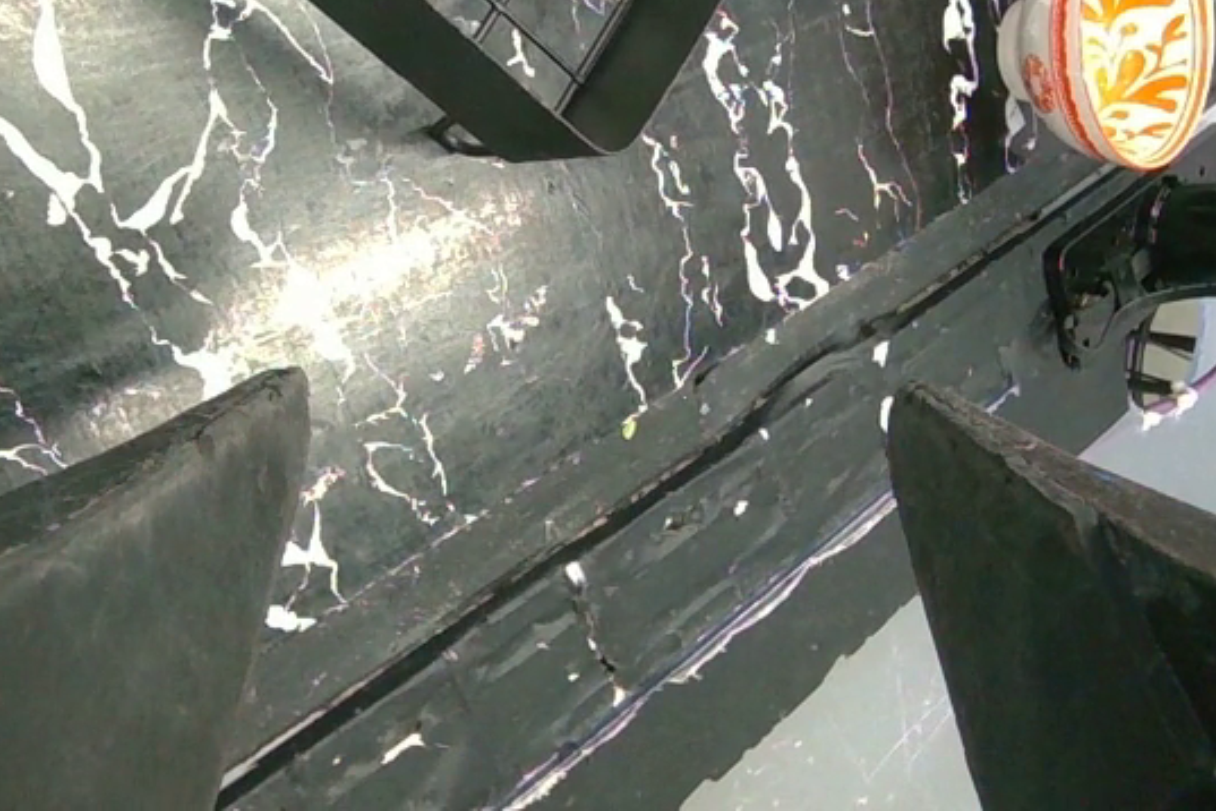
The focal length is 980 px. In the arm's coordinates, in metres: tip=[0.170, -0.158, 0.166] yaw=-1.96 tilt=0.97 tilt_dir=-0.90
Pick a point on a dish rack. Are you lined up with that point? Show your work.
Dish rack: at (544, 28)
Where the gripper would land, going straight down: (277, 303)
Error right in the image ~ 0.086 m
Error up in the image ~ 0.085 m
Image right, in the arm's axes = (cos(yaw), sin(yaw)) = (cos(-1.96), sin(-1.96)) = (-0.379, -0.925)
Image up, in the arm's axes = (-sin(yaw), cos(yaw)) = (0.925, -0.379)
Move = error right * image right + error up * image up = 0.086 * (-0.379, -0.925) + 0.085 * (0.925, -0.379) = (0.046, -0.112) m
New position = tip + move = (0.170, -0.158) + (0.046, -0.112) = (0.216, -0.270) m
Distance to move = sqrt(0.046**2 + (-0.112)**2) = 0.121 m
Lined up (within 0.02 m)? 0.121 >= 0.02, so no
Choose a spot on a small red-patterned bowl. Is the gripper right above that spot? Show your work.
Small red-patterned bowl: at (1110, 23)
Where the gripper would land, going straight down: (277, 303)
Error right in the image ~ 0.390 m
Error up in the image ~ 0.117 m
Image right, in the arm's axes = (cos(yaw), sin(yaw)) = (cos(-1.96), sin(-1.96)) = (-0.379, -0.925)
Image up, in the arm's axes = (-sin(yaw), cos(yaw)) = (0.925, -0.379)
Move = error right * image right + error up * image up = 0.390 * (-0.379, -0.925) + 0.117 * (0.925, -0.379) = (-0.040, -0.405) m
New position = tip + move = (0.170, -0.158) + (-0.040, -0.405) = (0.130, -0.563) m
Distance to move = sqrt((-0.040)**2 + (-0.405)**2) = 0.407 m
Lined up (within 0.02 m)? 0.407 >= 0.02, so no
